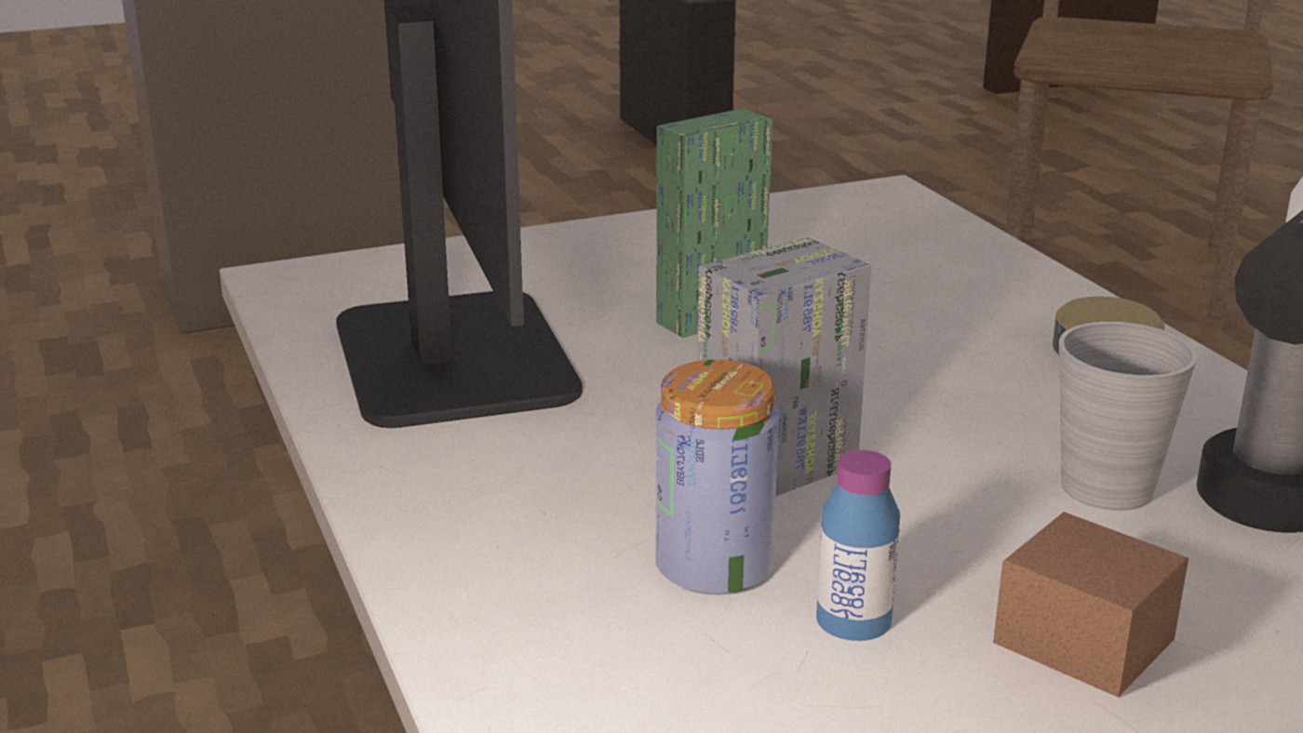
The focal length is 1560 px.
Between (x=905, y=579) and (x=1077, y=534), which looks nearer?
(x=1077, y=534)

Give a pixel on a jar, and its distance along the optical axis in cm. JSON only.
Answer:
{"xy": [716, 476], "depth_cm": 91.3}

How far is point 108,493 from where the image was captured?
231.6 cm

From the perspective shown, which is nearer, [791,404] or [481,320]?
[791,404]

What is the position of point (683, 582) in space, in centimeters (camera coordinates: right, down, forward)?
(2.0, 13.2, 95.1)

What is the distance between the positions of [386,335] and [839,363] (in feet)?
1.354

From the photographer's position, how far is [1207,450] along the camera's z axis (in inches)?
41.50

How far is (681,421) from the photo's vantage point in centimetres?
91.1

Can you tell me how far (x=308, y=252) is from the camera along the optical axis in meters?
2.864

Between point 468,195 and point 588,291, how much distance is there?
33.5cm

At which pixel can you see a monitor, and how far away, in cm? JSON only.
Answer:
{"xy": [481, 193], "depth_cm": 101.4}

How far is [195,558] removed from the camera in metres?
2.155

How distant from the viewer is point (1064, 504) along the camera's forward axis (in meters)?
1.055

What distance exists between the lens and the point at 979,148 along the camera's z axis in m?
3.857

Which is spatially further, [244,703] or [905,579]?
[244,703]

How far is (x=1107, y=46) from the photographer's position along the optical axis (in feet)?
9.518

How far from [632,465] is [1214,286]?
6.682 feet

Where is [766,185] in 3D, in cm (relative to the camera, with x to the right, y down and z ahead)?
(9.5, -15.0, 129.2)

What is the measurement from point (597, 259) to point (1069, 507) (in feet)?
1.841
